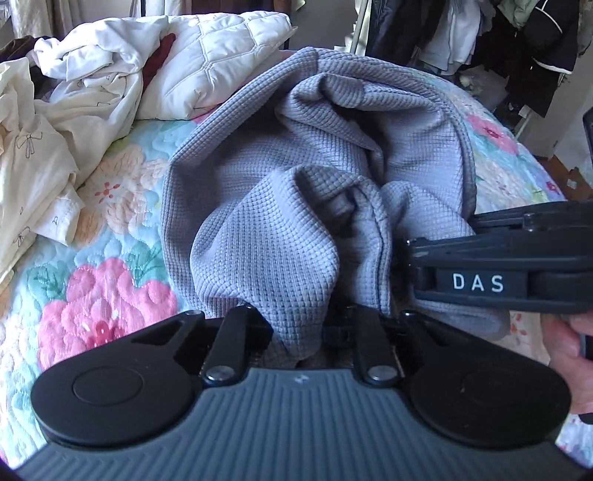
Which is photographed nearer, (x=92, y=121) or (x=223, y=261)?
(x=223, y=261)

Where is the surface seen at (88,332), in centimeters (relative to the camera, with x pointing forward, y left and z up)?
(16.6, 17.4, -8.6)

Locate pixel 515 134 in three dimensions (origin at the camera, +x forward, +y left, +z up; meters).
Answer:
(1.499, -1.597, 0.695)

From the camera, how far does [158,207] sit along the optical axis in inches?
9.90

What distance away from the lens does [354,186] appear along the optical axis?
0.384ft

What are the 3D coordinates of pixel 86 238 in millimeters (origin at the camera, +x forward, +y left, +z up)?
(217, 214, -10)

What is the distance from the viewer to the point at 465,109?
0.563 m

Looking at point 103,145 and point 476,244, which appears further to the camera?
point 103,145

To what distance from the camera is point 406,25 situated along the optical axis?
0.767 m

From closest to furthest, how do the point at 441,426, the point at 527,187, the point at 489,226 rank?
the point at 441,426 < the point at 489,226 < the point at 527,187

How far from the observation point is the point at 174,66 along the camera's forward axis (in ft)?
1.092

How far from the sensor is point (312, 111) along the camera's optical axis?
4.65 inches

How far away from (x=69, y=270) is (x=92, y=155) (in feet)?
0.508

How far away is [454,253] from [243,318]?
0.079m

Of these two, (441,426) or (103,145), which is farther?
(103,145)

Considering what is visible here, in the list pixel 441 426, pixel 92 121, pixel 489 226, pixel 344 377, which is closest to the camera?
pixel 441 426

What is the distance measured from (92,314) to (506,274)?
0.884 ft

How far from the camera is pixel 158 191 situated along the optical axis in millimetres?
263

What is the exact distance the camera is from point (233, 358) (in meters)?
0.065

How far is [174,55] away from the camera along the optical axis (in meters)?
0.341

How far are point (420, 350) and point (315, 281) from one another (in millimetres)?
45

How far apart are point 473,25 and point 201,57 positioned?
118.3 centimetres
